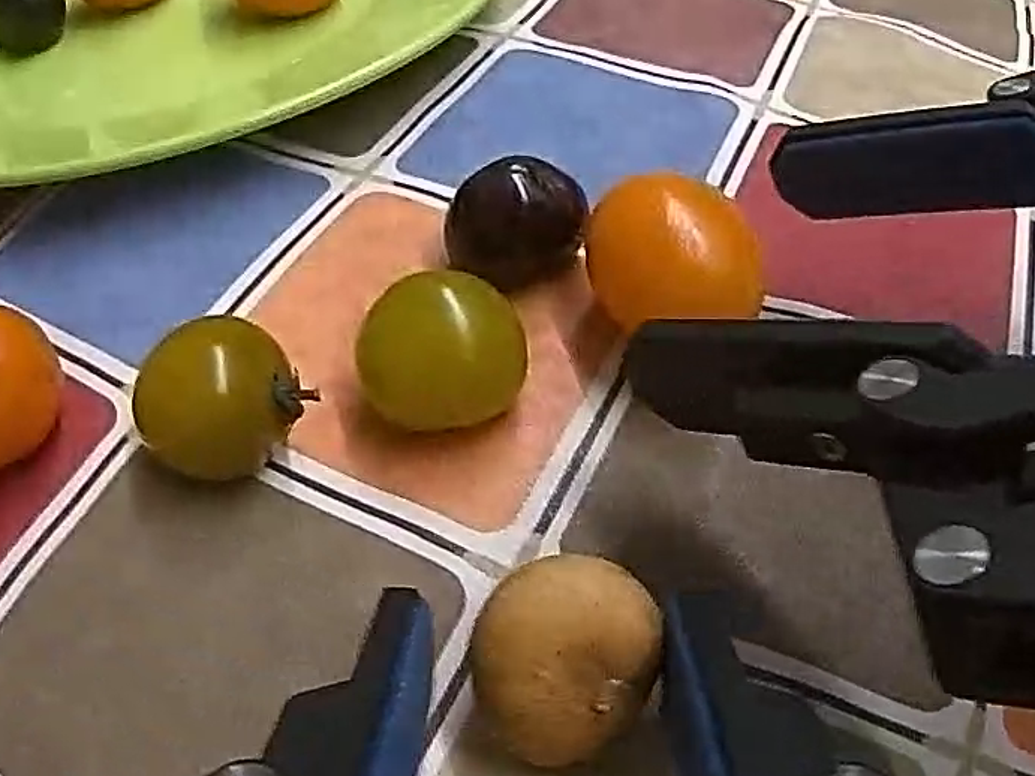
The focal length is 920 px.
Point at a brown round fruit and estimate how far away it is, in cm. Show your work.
Location: (568, 637)
Endpoints: (527, 763), (596, 557)
Apparent span = √((596 − 527)² + (763 − 557)²) = 217 px
True span ≈ 2.8 cm
Distance = focal length × true span ÷ apparent span = 920 × 2.8 ÷ 217 = 11.9 cm
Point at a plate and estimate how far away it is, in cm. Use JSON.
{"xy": [177, 77], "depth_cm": 23.3}
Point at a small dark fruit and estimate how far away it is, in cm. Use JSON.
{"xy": [518, 219], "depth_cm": 17.1}
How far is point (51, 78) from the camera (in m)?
0.236
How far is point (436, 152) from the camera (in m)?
0.213
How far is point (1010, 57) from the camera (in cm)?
26.4
